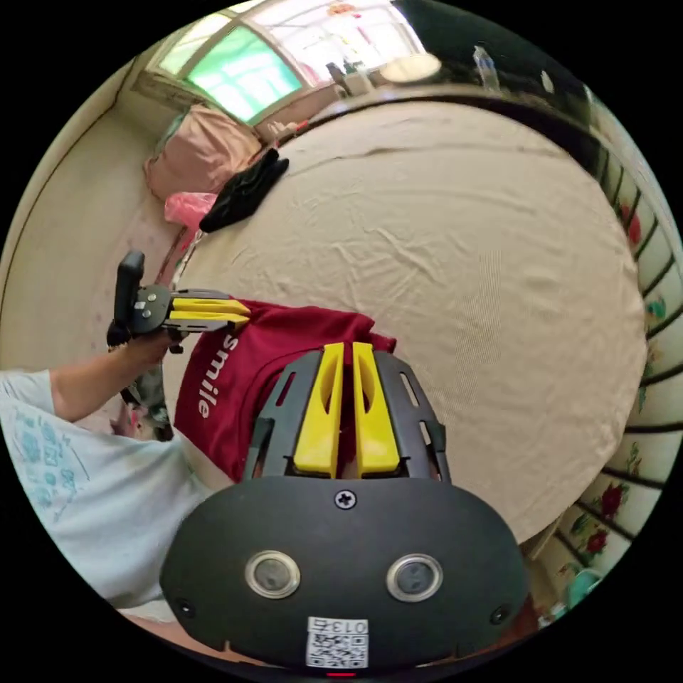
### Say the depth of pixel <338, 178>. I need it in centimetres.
30.9cm

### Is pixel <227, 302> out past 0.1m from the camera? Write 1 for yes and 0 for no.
1

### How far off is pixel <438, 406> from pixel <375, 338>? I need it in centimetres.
8.4cm

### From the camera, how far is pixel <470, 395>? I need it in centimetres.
15.0cm

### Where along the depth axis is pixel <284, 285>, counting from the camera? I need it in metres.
0.280m

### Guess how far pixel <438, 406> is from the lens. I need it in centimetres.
16.0cm

